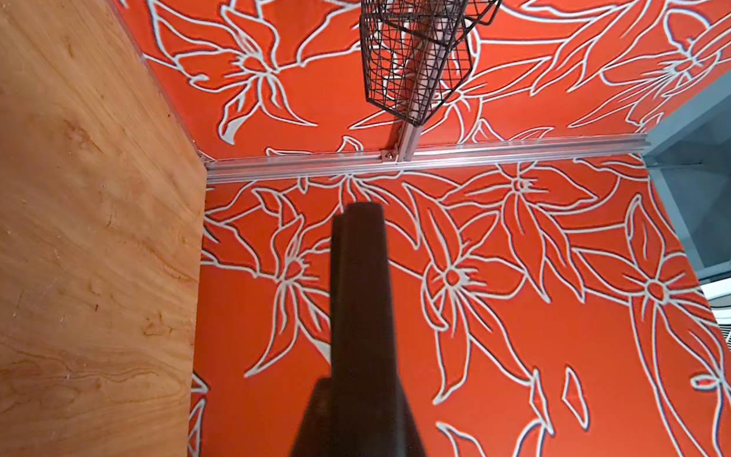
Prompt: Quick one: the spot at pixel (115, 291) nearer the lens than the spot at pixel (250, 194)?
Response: yes

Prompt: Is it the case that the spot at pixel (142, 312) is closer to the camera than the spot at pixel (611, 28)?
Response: yes

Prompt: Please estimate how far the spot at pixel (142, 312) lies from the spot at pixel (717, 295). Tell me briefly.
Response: Straight-line distance, the spot at pixel (142, 312) to the spot at pixel (717, 295): 242.8cm.

